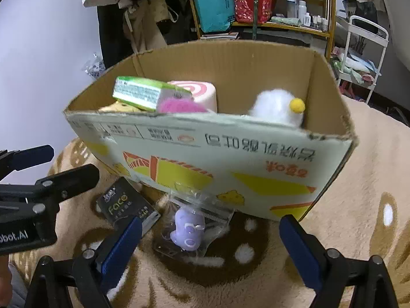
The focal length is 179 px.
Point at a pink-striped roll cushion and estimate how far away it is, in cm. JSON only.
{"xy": [203, 91], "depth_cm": 20.4}
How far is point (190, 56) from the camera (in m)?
0.194
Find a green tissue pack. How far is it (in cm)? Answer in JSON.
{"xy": [138, 91], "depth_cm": 15.3}
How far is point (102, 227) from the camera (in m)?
0.182
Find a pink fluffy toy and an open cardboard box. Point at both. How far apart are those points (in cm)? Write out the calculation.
Pink fluffy toy: pixel (180, 106), depth ~ 12.0 cm
Open cardboard box: pixel (211, 154), depth ~ 10.1 cm
Offset in the image plane ~ 4.2 cm
Depth offset = 12.0 - 10.1 = 1.9 cm
Distance = sqrt(offset in the image plane**2 + depth offset**2) = sqrt(4.2**2 + 1.9**2) = 4.6 cm
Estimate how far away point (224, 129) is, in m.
0.082
